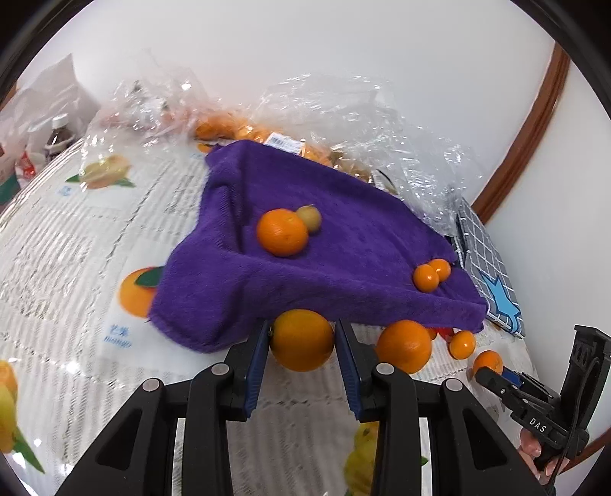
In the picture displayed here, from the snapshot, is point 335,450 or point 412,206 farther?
point 412,206

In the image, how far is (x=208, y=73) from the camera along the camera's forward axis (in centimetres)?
30.3

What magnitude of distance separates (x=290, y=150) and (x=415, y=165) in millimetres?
228

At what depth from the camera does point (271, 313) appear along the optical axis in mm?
144

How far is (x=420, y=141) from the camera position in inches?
13.20

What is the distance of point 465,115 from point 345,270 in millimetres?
570

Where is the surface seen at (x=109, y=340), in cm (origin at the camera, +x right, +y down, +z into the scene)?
(-10.7, 4.2, 9.2)

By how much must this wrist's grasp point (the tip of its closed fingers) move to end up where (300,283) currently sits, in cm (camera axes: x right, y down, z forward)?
(-0.1, -2.3, 1.1)

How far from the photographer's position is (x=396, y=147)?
365mm

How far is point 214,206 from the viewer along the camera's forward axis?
0.510 feet

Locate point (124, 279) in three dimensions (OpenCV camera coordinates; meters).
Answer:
(-0.114, 0.010, 0.119)

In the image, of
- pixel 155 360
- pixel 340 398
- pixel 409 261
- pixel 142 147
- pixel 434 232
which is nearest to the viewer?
pixel 155 360

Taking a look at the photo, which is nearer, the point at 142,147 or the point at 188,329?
the point at 188,329

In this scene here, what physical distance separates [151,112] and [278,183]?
192 millimetres

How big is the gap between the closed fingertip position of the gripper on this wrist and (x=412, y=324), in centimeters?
8.3

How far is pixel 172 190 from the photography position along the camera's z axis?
19.7cm

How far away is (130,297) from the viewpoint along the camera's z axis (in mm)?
114

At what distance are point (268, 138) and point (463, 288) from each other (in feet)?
1.208

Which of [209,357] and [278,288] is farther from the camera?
[278,288]

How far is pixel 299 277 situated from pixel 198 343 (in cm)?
7.0

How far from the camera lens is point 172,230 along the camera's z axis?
16.6cm

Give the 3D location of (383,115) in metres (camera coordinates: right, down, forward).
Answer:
(0.162, -0.296, 0.380)

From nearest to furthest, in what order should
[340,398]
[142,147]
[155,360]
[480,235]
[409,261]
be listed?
[155,360] < [340,398] < [142,147] < [409,261] < [480,235]

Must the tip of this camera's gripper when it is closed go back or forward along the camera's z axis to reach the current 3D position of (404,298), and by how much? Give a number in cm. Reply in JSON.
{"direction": "forward", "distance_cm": 4.3}

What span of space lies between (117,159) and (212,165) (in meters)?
0.117

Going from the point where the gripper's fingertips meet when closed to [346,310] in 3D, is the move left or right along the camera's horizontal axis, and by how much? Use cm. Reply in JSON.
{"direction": "right", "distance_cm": 3.1}

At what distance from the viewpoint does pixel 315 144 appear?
1.172ft
